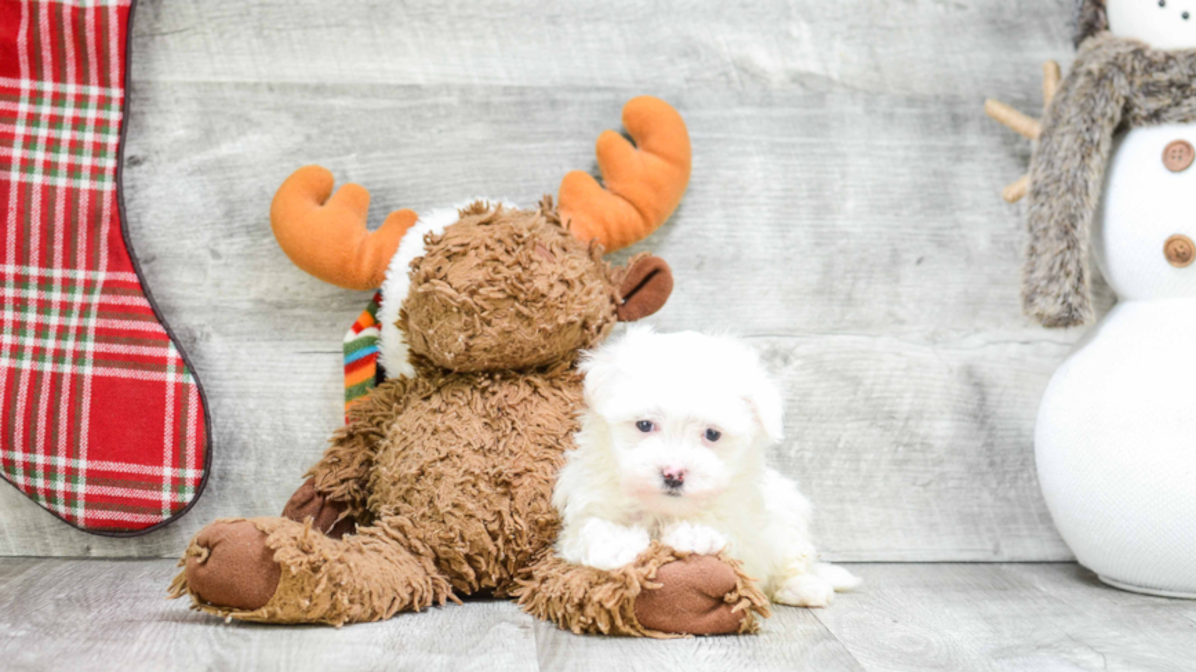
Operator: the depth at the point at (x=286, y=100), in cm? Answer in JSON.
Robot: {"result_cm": 120.5}
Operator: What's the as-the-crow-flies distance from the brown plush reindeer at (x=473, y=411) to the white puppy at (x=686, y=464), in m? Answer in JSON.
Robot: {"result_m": 0.165}
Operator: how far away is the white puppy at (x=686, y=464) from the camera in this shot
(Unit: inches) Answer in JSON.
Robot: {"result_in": 39.4}
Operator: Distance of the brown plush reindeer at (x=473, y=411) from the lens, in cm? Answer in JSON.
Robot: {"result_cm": 109.5}
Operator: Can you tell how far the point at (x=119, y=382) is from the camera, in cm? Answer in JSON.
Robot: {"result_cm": 117.3}
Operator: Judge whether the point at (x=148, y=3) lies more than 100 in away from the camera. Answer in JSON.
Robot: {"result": false}
